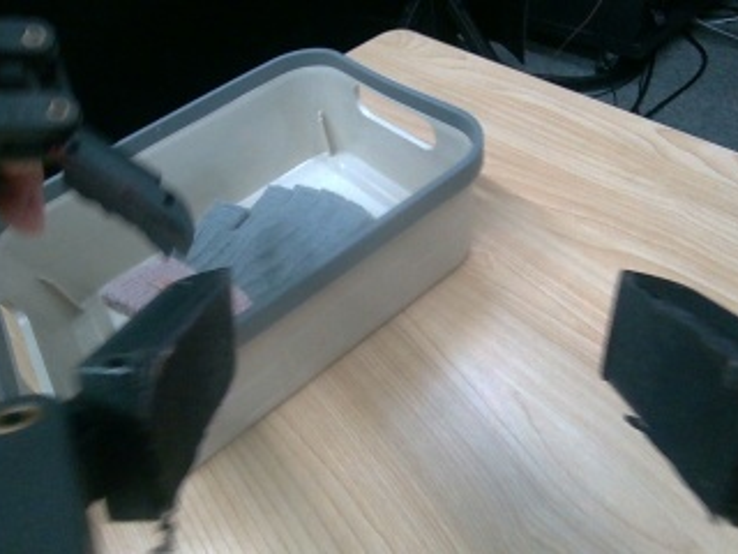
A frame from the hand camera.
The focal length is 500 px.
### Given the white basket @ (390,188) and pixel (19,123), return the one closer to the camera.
pixel (19,123)

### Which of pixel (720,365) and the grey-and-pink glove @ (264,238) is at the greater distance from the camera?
grey-and-pink glove @ (264,238)

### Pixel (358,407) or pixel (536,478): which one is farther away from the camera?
pixel (358,407)

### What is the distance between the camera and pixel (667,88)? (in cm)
137.9

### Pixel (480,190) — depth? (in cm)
36.9

